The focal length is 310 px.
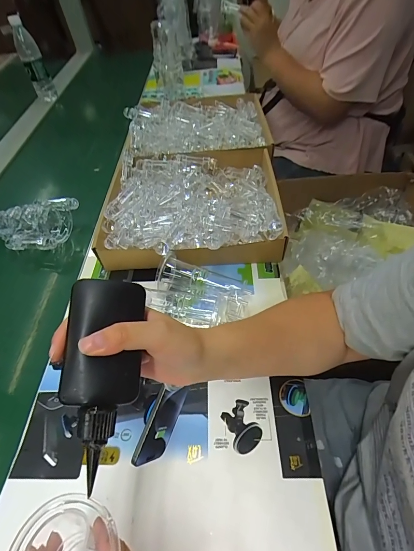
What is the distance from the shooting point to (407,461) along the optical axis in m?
0.282

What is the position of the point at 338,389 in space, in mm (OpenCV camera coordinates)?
(216, 187, 511)

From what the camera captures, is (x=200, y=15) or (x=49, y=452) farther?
(x=200, y=15)

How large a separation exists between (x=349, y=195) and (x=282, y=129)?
0.987 feet

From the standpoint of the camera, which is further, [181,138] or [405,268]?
[181,138]

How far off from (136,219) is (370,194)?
0.624 meters

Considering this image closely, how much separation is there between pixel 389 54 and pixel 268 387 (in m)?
0.718

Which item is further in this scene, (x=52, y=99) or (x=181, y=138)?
(x=52, y=99)

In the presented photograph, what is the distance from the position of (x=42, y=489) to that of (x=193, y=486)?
0.162m

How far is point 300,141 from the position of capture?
34.67 inches

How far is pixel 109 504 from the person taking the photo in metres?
0.317

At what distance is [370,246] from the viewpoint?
774 millimetres

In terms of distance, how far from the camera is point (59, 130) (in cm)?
114.4

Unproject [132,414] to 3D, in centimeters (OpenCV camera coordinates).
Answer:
(-9.0, 16.7, 37.2)

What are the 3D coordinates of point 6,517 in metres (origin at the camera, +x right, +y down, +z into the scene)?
(-0.203, 0.245, 0.312)

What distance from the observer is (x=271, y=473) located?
326 millimetres

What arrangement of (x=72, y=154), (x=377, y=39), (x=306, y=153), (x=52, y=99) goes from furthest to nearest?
(x=72, y=154) → (x=52, y=99) → (x=306, y=153) → (x=377, y=39)

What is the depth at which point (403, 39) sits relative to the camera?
0.631 meters

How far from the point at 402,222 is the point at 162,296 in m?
0.651

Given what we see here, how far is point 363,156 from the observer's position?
3.004ft

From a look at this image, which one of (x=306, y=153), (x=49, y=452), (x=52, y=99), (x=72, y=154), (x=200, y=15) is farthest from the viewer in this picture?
(x=200, y=15)

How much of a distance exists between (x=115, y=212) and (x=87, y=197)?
0.942 feet

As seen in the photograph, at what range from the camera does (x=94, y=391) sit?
0.218 metres
